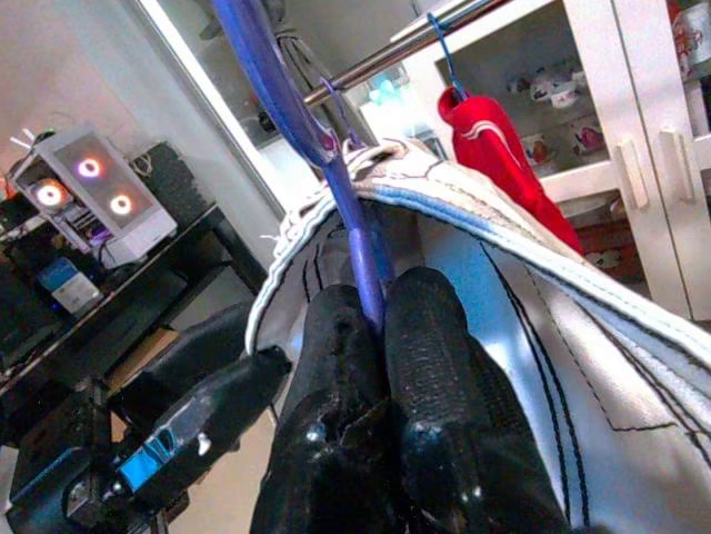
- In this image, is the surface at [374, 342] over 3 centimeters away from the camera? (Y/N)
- Y.
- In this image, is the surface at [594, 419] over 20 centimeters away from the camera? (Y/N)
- N.
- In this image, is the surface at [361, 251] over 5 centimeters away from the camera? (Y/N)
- Y.
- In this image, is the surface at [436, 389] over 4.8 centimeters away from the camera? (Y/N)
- Y.
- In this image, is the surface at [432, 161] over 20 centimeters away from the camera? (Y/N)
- N.
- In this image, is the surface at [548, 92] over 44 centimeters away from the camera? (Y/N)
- Y.
